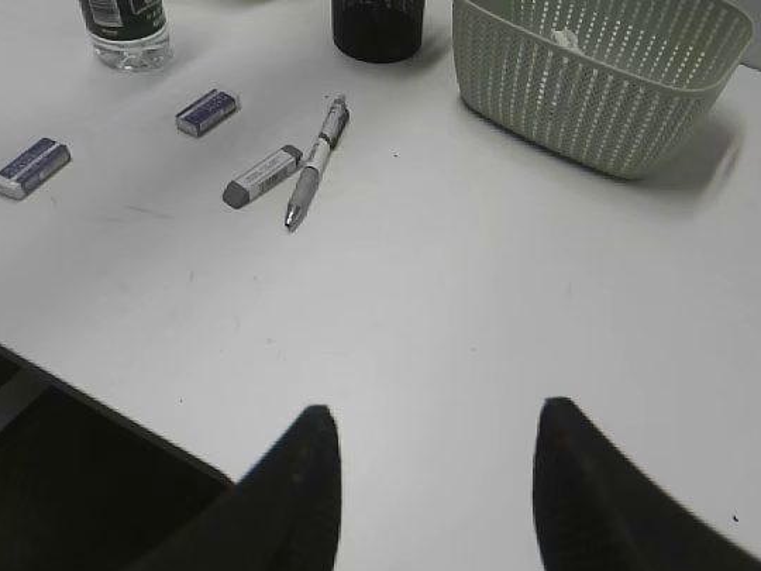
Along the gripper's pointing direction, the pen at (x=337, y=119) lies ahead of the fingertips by 17 inches.
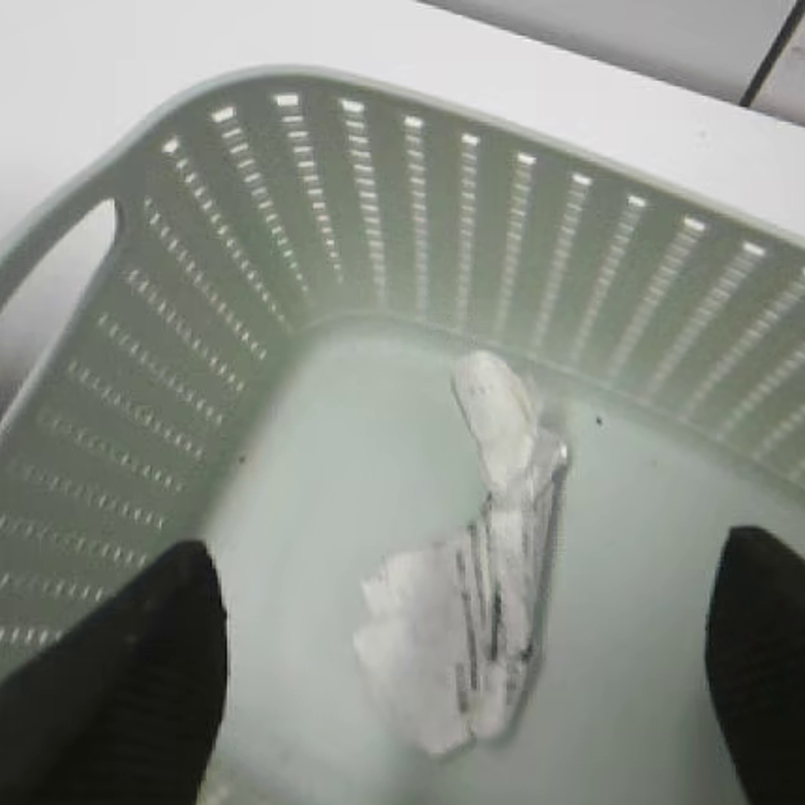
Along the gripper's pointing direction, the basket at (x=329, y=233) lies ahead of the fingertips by 5 inches.
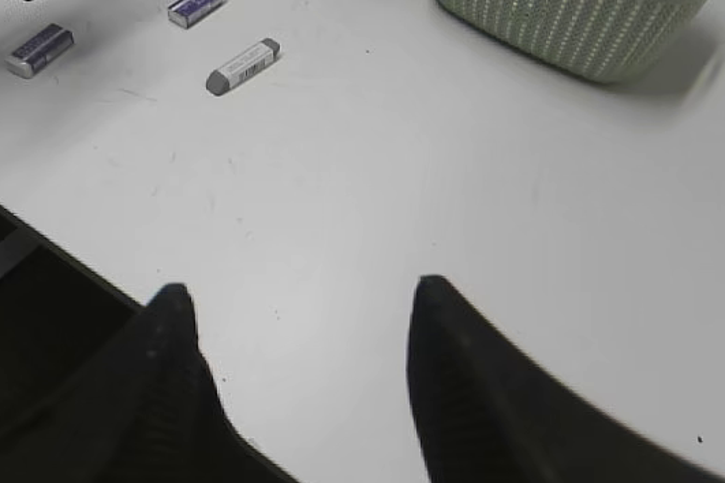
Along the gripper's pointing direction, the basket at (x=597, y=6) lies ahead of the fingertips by 14 inches.
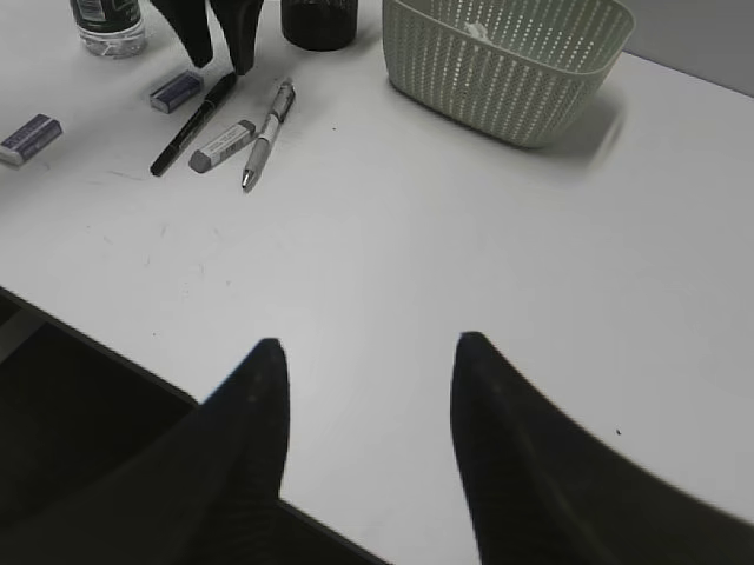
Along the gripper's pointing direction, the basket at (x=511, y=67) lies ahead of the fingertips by 15 inches.
